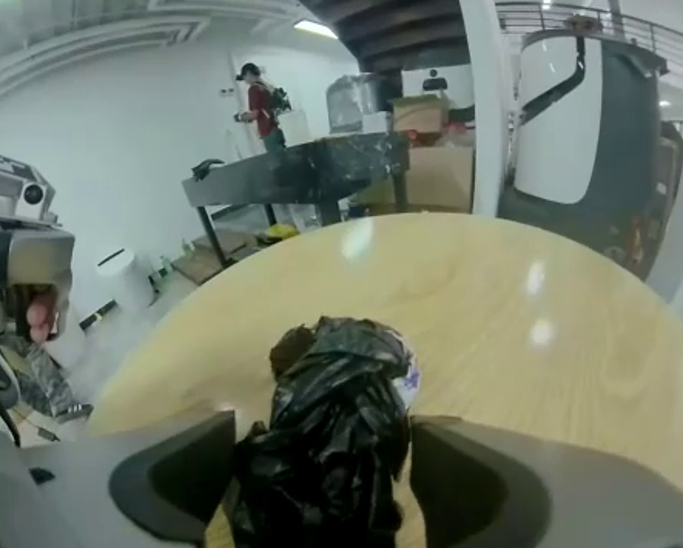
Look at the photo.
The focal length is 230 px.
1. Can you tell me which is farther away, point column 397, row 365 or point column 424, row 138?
point column 424, row 138
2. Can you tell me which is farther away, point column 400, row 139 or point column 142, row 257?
point column 142, row 257
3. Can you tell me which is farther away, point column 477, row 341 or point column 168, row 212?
point column 168, row 212
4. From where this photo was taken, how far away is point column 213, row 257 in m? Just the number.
2.06
